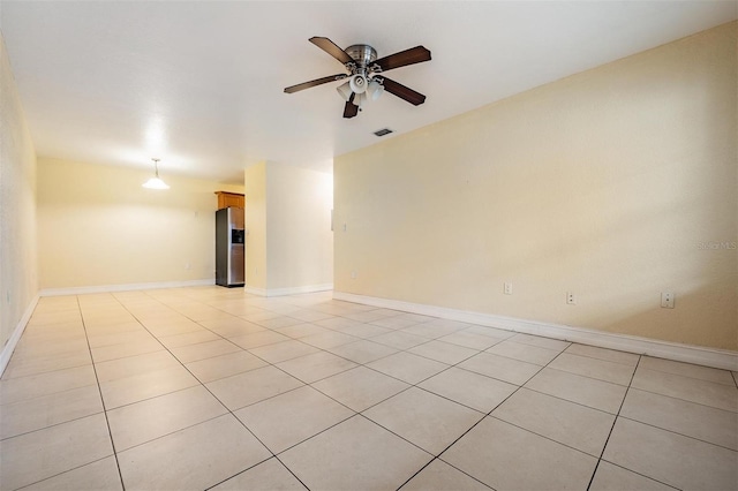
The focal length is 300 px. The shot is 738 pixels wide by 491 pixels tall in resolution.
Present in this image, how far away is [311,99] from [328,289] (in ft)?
13.1

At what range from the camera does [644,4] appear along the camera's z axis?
2.00 m

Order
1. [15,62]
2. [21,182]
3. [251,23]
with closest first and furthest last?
[251,23], [15,62], [21,182]

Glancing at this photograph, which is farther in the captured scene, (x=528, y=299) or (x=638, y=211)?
(x=528, y=299)

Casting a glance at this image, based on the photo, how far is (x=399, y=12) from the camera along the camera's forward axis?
6.64 feet

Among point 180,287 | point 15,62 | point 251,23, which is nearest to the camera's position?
point 251,23

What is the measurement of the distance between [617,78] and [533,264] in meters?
1.76

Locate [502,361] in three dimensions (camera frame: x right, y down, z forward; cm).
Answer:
(104, 90, 233)

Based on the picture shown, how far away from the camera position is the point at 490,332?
3.11m

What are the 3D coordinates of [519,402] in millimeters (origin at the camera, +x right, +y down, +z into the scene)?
(857, 896, 1704)

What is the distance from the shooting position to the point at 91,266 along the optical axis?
577 cm

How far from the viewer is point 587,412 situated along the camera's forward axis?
1614 millimetres

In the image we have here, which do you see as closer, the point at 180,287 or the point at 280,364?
the point at 280,364

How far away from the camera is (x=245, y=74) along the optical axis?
108 inches

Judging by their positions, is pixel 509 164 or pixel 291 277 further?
pixel 291 277

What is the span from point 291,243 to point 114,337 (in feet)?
10.3

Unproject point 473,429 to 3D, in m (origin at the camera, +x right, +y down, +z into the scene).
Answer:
(0.51, 0.90, 1.46)

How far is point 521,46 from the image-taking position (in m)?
2.39

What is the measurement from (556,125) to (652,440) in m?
2.62

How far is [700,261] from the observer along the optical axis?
7.43ft

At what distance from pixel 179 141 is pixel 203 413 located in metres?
4.21

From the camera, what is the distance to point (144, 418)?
1.54 metres

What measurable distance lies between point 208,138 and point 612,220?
4.96 metres
